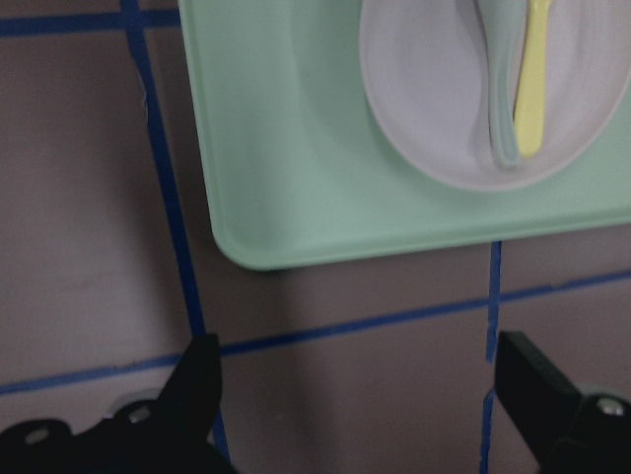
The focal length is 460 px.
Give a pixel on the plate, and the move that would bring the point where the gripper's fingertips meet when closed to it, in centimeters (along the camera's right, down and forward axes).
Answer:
(425, 89), offset (5.3, -13.1, 13.4)

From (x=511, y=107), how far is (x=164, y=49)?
223 mm

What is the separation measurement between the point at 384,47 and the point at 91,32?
0.17 m

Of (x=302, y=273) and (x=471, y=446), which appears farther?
(x=471, y=446)

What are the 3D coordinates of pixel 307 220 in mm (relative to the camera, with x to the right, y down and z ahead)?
(-11, -10, 304)

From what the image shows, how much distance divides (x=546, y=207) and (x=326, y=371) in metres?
0.20

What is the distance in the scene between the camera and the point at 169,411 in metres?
0.11

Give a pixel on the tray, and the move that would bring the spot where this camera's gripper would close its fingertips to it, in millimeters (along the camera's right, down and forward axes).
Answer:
[286, 148], offset (-34, -92, 126)

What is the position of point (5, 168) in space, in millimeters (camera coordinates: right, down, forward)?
(-178, -38, 258)

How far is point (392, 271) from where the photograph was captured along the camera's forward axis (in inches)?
13.09

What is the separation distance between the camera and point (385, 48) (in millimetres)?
279

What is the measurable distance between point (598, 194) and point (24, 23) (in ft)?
1.28

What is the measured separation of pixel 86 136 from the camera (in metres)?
0.26

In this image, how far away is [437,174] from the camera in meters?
0.31

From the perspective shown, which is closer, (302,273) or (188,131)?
(188,131)

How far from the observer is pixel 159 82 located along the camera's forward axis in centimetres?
26.1

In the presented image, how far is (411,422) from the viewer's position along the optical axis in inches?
15.06

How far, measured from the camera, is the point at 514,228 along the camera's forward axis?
0.34m

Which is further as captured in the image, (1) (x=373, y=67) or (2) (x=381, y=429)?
(2) (x=381, y=429)

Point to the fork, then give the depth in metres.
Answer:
[531,89], 0.303 metres
